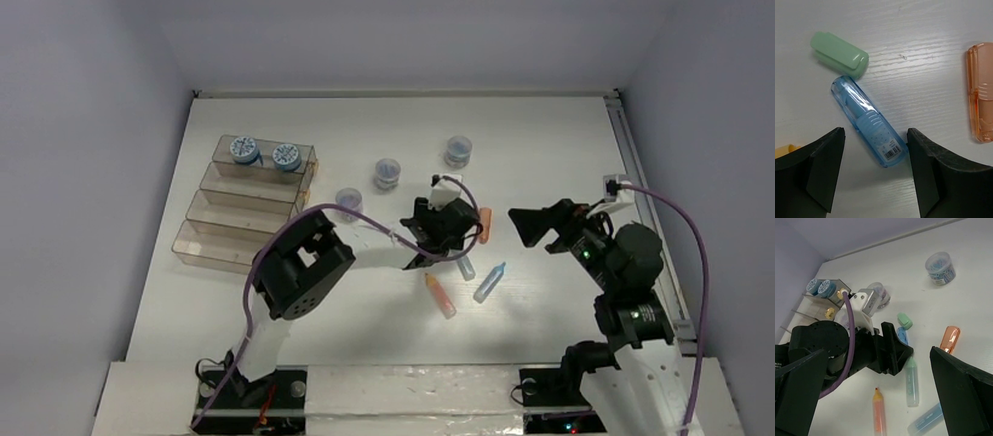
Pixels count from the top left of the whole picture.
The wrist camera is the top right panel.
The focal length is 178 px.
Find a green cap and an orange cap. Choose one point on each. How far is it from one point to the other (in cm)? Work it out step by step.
Green cap: at (840, 53), depth: about 13.8 cm
Orange cap: at (984, 90), depth: about 14.7 cm
Offset in the image plane: about 12.1 cm
Depth offset = 14.7 - 13.8 = 0.9 cm
Straight-line distance = sqrt(offset in the image plane^2 + depth offset^2) = sqrt(12.1^2 + 0.9^2) = 12.1 cm
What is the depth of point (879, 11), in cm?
15.4
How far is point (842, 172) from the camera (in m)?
0.15
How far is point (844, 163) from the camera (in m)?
0.15
